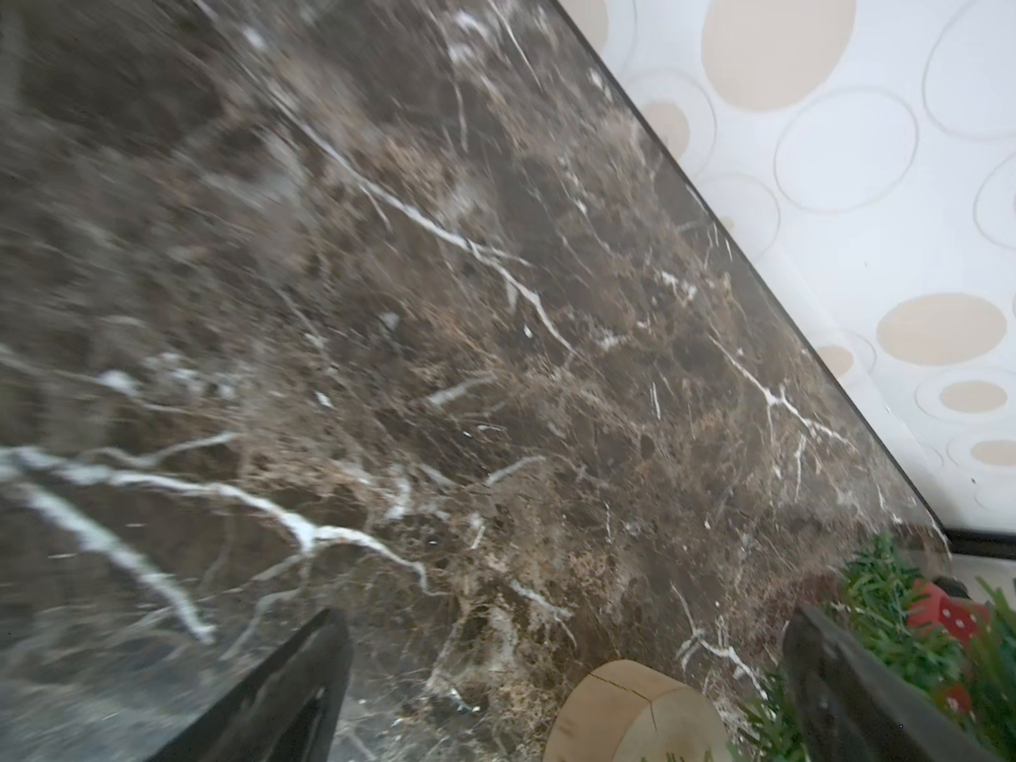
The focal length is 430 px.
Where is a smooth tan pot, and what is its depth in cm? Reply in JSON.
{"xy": [632, 715], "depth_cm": 23.0}
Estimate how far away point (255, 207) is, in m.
0.199
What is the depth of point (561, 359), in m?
0.286
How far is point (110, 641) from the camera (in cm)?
15.4
